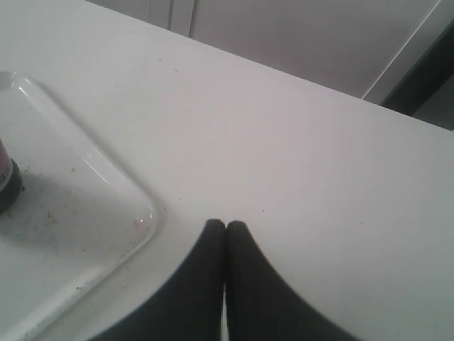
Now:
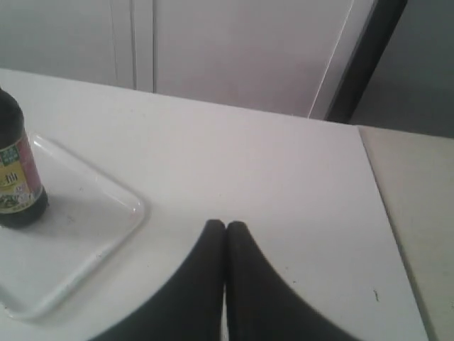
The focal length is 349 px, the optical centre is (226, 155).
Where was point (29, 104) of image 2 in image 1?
[25, 28]
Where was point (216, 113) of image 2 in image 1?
[271, 85]
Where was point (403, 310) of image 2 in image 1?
out of view
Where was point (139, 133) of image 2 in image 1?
[165, 98]
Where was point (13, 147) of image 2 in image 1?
out of view
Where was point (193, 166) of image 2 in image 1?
[230, 161]
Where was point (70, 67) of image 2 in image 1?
out of view
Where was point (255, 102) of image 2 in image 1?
[305, 65]
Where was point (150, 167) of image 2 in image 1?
[172, 152]
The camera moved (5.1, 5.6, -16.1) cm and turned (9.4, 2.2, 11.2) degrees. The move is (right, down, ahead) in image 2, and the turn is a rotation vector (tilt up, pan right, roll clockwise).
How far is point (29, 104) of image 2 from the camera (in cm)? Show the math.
Same point in image 1: (25, 28)
Lens distortion: small
Corrected for the turn = (25, 28) rotated by (-9.4, -2.2, -11.2) degrees = (-1, 129)
Shift in x = -1 - 29 = -30 px
Pixels from centre = -1 - 226 = -227 px
Depth = (focal length * move right - pixels from centre * move ahead) / shift = (349 * 5.1 - (-227) * (-16.1)) / (-30) = (1779.9 - 3654.7) / (-30) = -1874.8 / (-30) = 62.5 cm
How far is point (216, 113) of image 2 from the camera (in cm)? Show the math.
Same point in image 1: (271, 85)
Lens distortion: small
Corrected for the turn = (271, 85) rotated by (-9.4, -2.2, -11.2) degrees = (248, 137)
Shift in x = 248 - 216 = 32 px
Pixels from centre = 248 - 226 = 22 px
Depth = (focal length * move right - pixels from centre * move ahead) / shift = (349 * 5.1 - 22 * (-16.1)) / 32 = (1779.9 - (-354.2)) / 32 = 2134.1 / 32 = 66.7 cm
